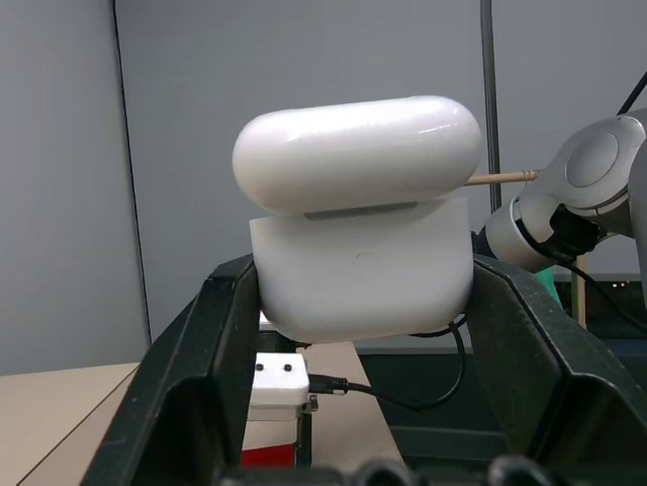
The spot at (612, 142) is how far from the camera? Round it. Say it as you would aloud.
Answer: Eleven inches
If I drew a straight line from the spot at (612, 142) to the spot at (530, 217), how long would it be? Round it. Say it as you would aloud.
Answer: Three inches
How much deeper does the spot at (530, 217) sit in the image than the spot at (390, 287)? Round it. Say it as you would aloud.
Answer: Ten inches
